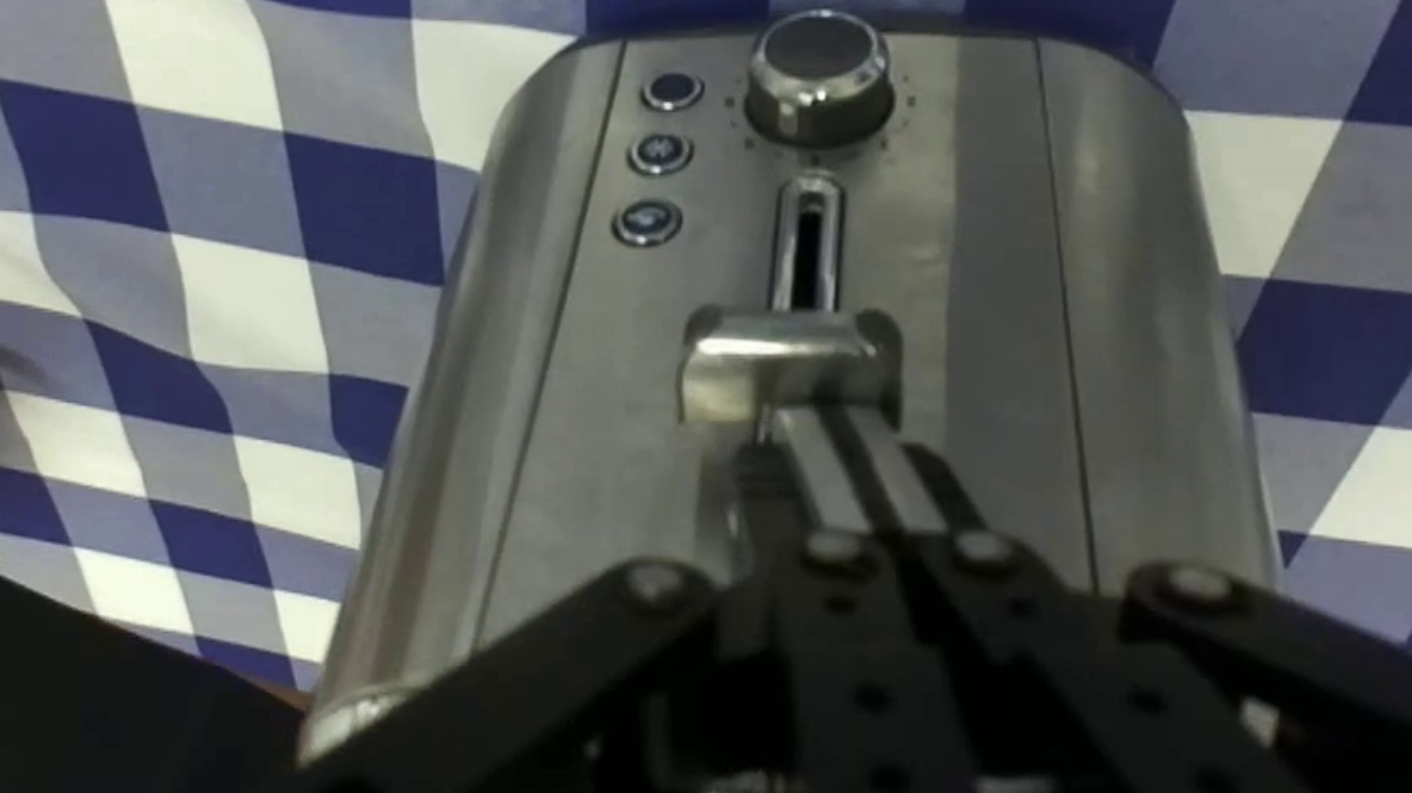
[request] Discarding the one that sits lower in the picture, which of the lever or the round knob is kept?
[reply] The round knob.
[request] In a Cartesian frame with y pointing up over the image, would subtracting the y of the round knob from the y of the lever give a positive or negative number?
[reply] Negative.
